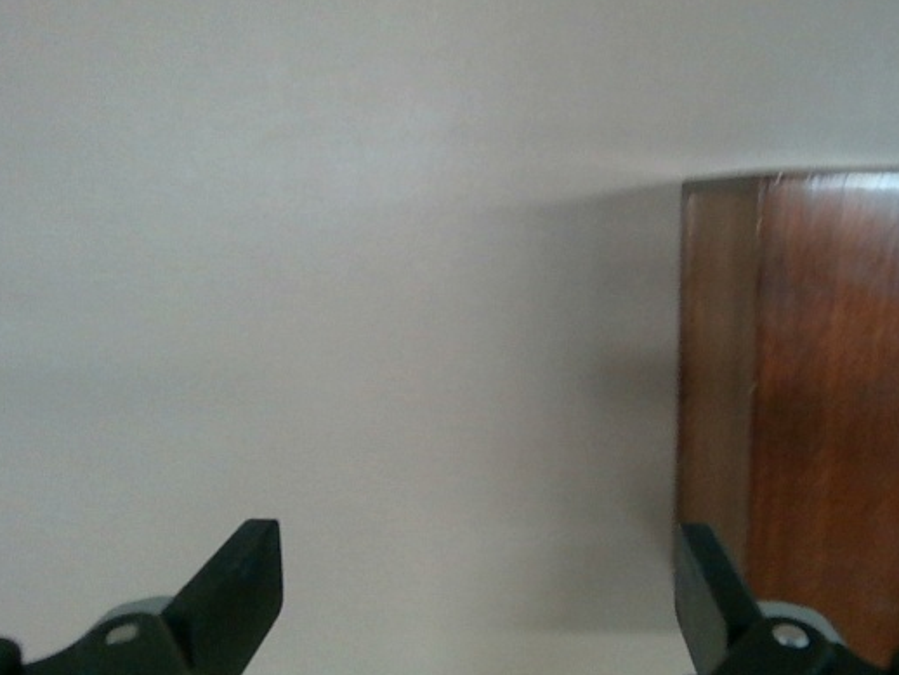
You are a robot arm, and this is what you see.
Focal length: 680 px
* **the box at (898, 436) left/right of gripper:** right
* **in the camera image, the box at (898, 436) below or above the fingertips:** above
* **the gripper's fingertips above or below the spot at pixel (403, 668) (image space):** above
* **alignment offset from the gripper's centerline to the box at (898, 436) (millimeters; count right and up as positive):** 214, -27
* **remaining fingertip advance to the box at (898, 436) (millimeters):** 196
